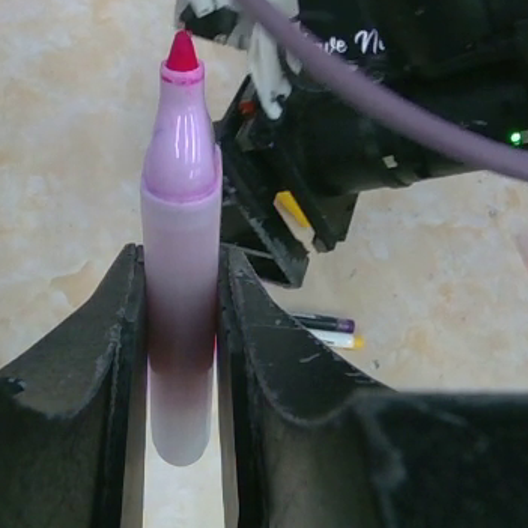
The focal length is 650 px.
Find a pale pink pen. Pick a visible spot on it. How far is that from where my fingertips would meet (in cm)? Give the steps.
Where the fingertips would meet: at (185, 263), depth ≈ 14.9 cm
Pale pink pen: at (181, 185), depth ≈ 11.4 cm
Ahead = object depth - fingertip depth = 11.4 - 14.9 = -3.5 cm
Right of the fingertips ≈ -0.1 cm
Down from the fingertips ≈ -1.8 cm
Total distance = sqrt(ahead^2 + right^2 + down^2) = sqrt((-3.5)^2 + (-0.1)^2 + (-1.8)^2) = 3.9 cm
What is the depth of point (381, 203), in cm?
49.7
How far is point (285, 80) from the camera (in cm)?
32.3
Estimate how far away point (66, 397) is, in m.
0.07
